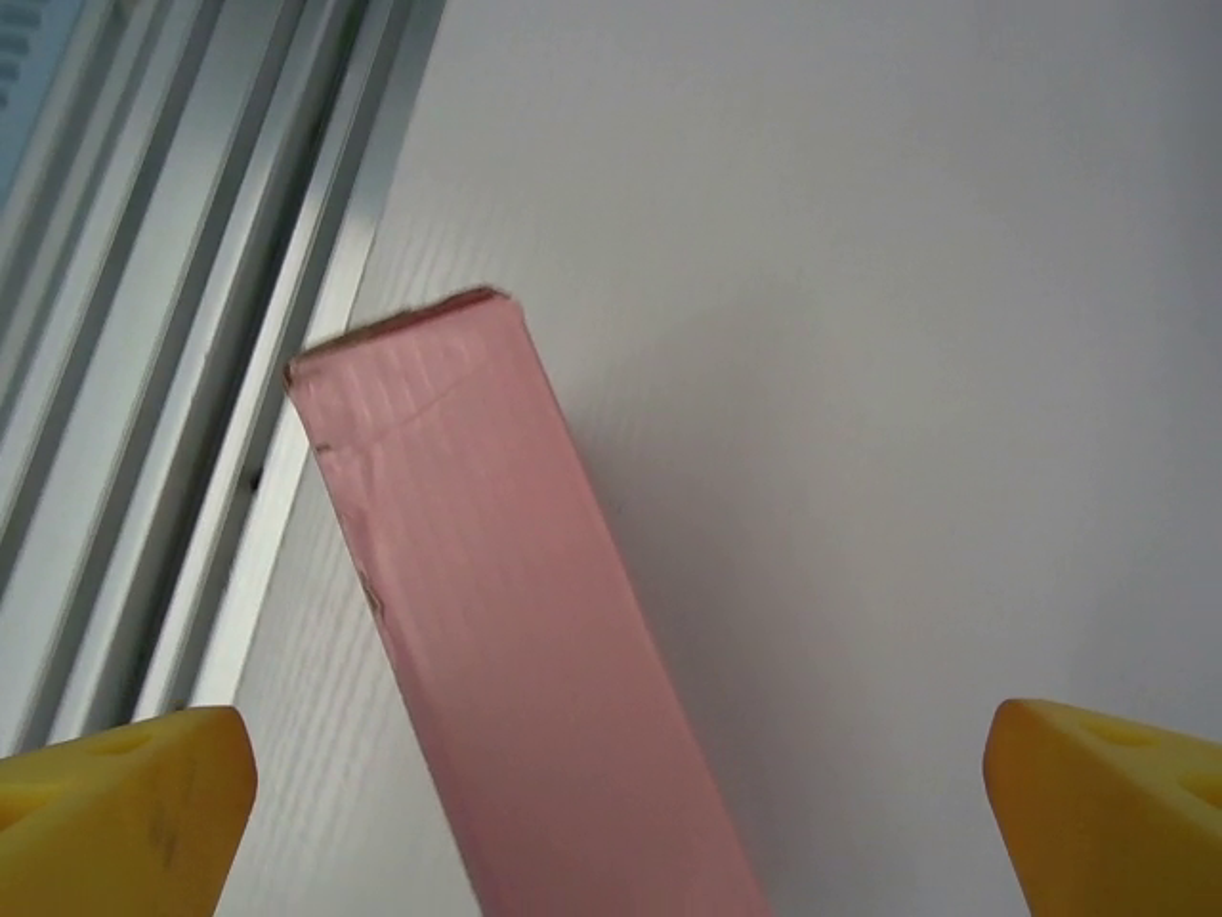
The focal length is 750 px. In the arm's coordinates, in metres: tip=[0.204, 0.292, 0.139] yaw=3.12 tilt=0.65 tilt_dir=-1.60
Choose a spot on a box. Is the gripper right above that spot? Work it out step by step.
Box: at (535, 631)
Spot straight below the gripper: (621, 719)
Error right in the picture ≈ -0.013 m
Error up in the picture ≈ 0.013 m
Picture right, in the arm's axes = (cos(yaw), sin(yaw)) = (cos(3.12), sin(3.12)) = (-1.000, 0.022)
Picture up, in the arm's axes = (-sin(yaw), cos(yaw)) = (-0.022, -1.000)
Move = error right × picture right + error up × picture up = -0.013 × (-1.000, 0.022) + 0.013 × (-0.022, -1.000) = (0.013, -0.013) m
Goal = tip + move = (0.204, 0.292) + (0.013, -0.013) = (0.217, 0.279) m
Distance to move = √(0.013² + (-0.013)²) = 0.018 m
Lined up (within 0.02 m)? 0.018 < 0.02, so yes
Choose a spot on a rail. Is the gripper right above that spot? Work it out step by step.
Rail: at (170, 344)
Spot straight below the gripper: (621, 719)
Error right in the picture ≈ -0.145 m
Error up in the picture ≈ 0.100 m
Picture right, in the arm's axes = (cos(yaw), sin(yaw)) = (cos(3.12), sin(3.12)) = (-1.000, 0.022)
Picture up, in the arm's axes = (-sin(yaw), cos(yaw)) = (-0.022, -1.000)
Move = error right × picture right + error up × picture up = -0.145 × (-1.000, 0.022) + 0.100 × (-0.022, -1.000) = (0.143, -0.103) m
Goal = tip + move = (0.204, 0.292) + (0.143, -0.103) = (0.347, 0.189) m
Distance to move = √(0.143² + (-0.103)²) = 0.176 m
Lined up (within 0.02 m)? 0.176 ≥ 0.02, so no
